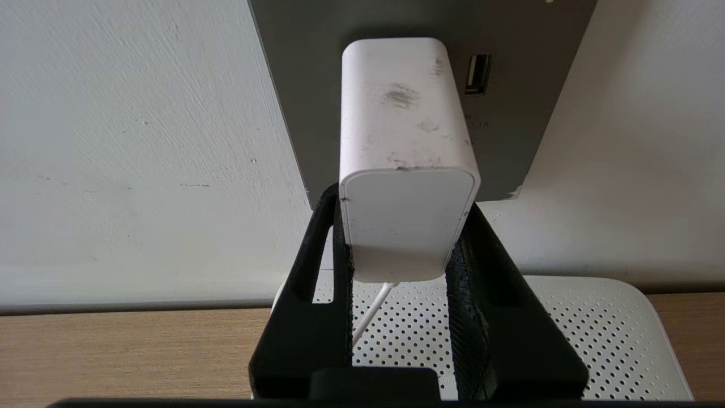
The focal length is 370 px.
delta depth the surface at (706,243) vs the surface at (626,175) (centimetres)? Just the number.
4.3
Tell me the distance from the viewpoint to the surface at (572,159). Report lengths in centimetres. Just the number.
13.2
distance camera the surface at (695,191)
Report lengths in centimetres. Just the number.
14.7
The surface at (626,175) is how far from the surface at (596,183) (centimetres)? Just the number.
1.0
